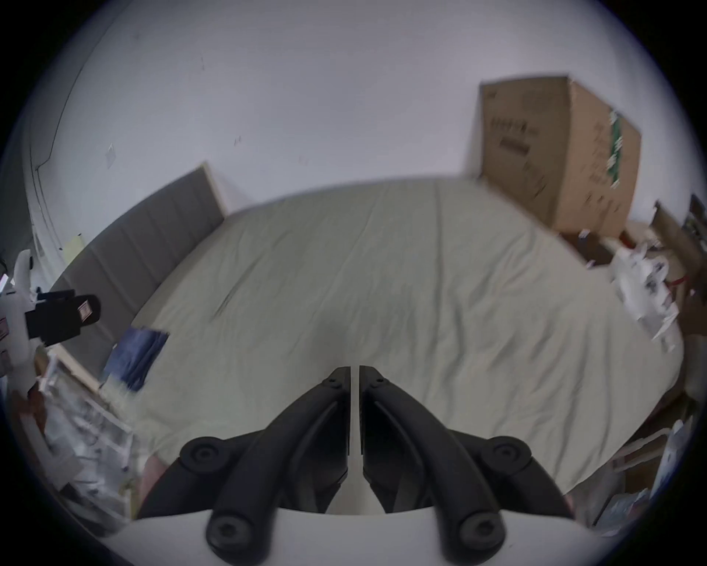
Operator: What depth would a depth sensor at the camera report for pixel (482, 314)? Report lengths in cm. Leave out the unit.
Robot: 30.8
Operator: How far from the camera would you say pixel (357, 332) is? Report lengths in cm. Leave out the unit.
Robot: 33.2
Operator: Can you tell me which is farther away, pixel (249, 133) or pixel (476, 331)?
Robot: pixel (249, 133)
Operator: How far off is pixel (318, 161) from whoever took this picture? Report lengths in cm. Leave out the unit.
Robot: 92.1
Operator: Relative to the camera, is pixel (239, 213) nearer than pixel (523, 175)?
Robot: no
